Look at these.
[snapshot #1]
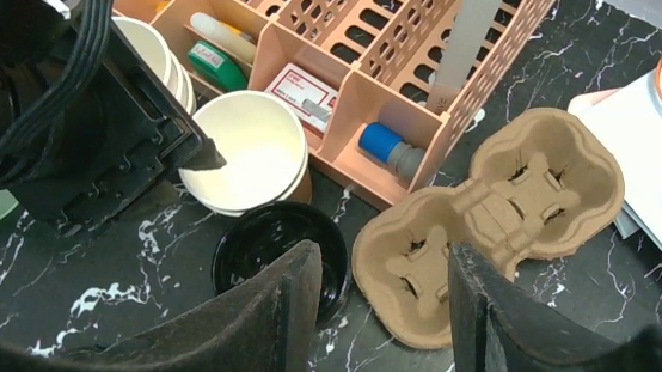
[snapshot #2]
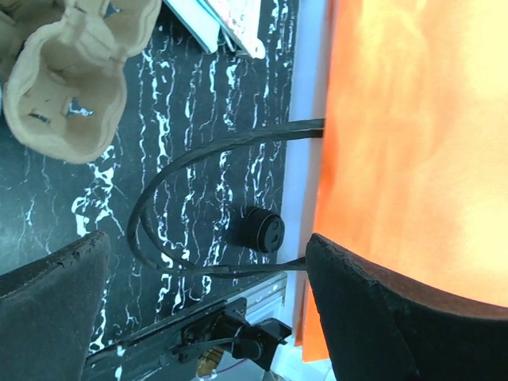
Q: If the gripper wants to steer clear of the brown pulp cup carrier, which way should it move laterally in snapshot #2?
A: right
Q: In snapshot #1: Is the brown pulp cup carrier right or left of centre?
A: right
